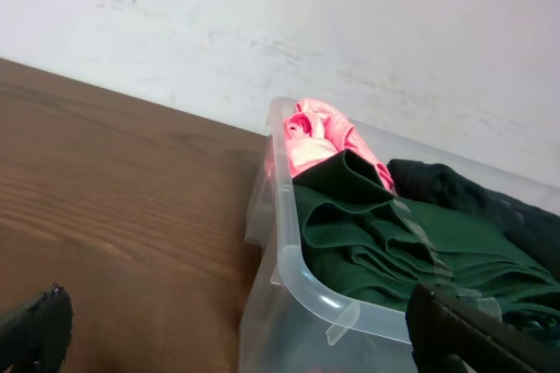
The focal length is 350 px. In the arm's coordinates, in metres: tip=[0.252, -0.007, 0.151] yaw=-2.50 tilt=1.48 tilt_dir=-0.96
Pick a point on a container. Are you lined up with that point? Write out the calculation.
Container: pixel (312, 331)
Where the gripper would land if lowered vertically: below the picture
Offset right in the picture: about 0.059 m
Offset up in the picture: about 0.041 m
Picture right, in the arm's axes = (cos(yaw), sin(yaw)) = (cos(-2.50), sin(-2.50)) = (-0.801, -0.598)
Picture up, in the arm's axes = (-sin(yaw), cos(yaw)) = (0.598, -0.801)
Move = offset right * picture right + offset up * picture up = 0.059 * (-0.801, -0.598) + 0.041 * (0.598, -0.801) = (-0.023, -0.068) m
Target = tip + move = (0.252, -0.007) + (-0.023, -0.068) = (0.229, -0.075) m
Distance to move = sqrt((-0.023)^2 + (-0.068)^2) = 0.072 m
Lined up (within 0.02 m)? 0.072 >= 0.02, so no
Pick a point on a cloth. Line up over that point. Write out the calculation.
Cloth: pixel (428, 183)
Where the gripper would land if lowered vertically: below the picture
Offset right in the picture: about 0.200 m
Offset up in the picture: about 0.208 m
Picture right, in the arm's axes = (cos(yaw), sin(yaw)) = (cos(-2.50), sin(-2.50)) = (-0.801, -0.598)
Picture up, in the arm's axes = (-sin(yaw), cos(yaw)) = (0.598, -0.801)
Move = offset right * picture right + offset up * picture up = 0.200 * (-0.801, -0.598) + 0.208 * (0.598, -0.801) = (-0.036, -0.286) m
Target = tip + move = (0.252, -0.007) + (-0.036, -0.286) = (0.216, -0.293) m
Distance to move = sqrt((-0.036)^2 + (-0.286)^2) = 0.288 m
Lined up before the move (within 0.02 m)? 0.288 >= 0.02, so no
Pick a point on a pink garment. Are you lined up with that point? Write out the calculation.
Pink garment: pixel (322, 134)
Where the gripper would land if lowered vertically: below the picture
Offset right in the picture: about 0.105 m
Offset up in the picture: about 0.255 m
Picture right, in the arm's axes = (cos(yaw), sin(yaw)) = (cos(-2.50), sin(-2.50)) = (-0.801, -0.598)
Picture up, in the arm's axes = (-sin(yaw), cos(yaw)) = (0.598, -0.801)
Move = offset right * picture right + offset up * picture up = 0.105 * (-0.801, -0.598) + 0.255 * (0.598, -0.801) = (0.068, -0.267) m
Target = tip + move = (0.252, -0.007) + (0.068, -0.267) = (0.320, -0.274) m
Distance to move = sqrt(0.068^2 + (-0.267)^2) = 0.276 m
Lined up (within 0.02 m)? 0.276 >= 0.02, so no
